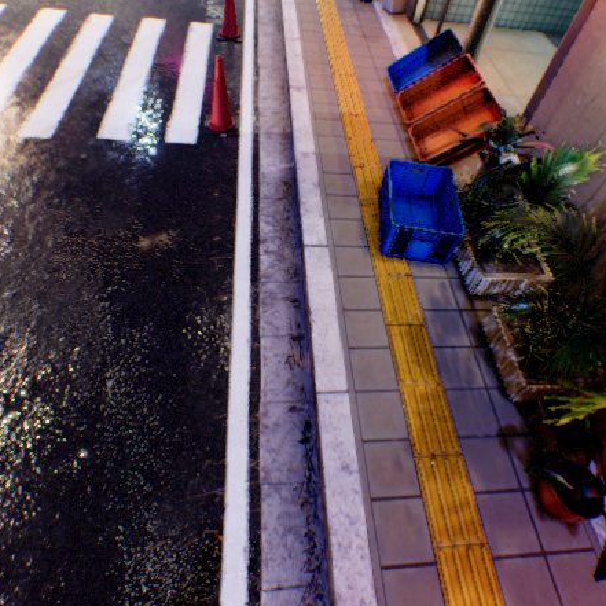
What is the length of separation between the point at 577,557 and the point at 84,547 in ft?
9.51

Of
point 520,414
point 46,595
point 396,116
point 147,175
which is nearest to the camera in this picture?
point 46,595

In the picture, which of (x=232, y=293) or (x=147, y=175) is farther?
(x=147, y=175)

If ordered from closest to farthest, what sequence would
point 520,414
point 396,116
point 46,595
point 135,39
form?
point 46,595 → point 520,414 → point 396,116 → point 135,39

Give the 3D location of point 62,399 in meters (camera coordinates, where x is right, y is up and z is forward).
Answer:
(-1.66, -0.64, 3.17)

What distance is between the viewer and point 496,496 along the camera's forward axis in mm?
2892

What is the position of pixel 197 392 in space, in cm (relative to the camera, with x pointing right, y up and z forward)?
(-76, -63, 329)

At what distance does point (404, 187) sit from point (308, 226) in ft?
3.75

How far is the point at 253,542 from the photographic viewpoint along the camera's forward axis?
111 inches

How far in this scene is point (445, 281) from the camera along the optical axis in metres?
3.87

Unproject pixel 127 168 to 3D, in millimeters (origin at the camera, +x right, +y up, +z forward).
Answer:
(-1847, 1437, 4561)

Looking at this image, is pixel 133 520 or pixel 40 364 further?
pixel 40 364

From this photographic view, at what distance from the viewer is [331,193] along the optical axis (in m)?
4.37

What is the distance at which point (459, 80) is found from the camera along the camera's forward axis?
5.06 metres

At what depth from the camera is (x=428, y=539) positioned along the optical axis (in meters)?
2.72

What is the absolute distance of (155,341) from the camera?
3.48 m

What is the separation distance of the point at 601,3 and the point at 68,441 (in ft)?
16.4

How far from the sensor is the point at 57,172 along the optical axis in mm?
4415

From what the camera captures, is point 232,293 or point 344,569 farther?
point 232,293

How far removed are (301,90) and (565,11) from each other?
5577mm

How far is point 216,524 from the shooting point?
2844 mm

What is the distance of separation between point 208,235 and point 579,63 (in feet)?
11.6

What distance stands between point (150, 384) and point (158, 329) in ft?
1.51
